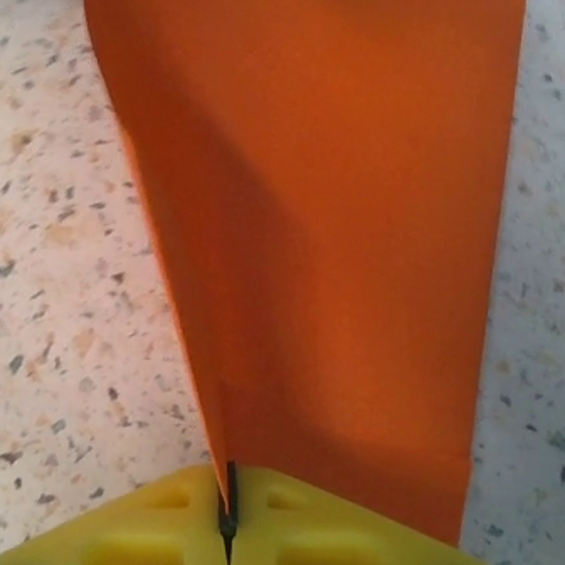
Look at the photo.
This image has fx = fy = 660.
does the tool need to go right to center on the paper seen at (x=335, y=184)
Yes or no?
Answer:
yes
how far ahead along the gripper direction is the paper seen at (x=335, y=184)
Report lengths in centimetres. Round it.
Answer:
About 5 centimetres, forward only.
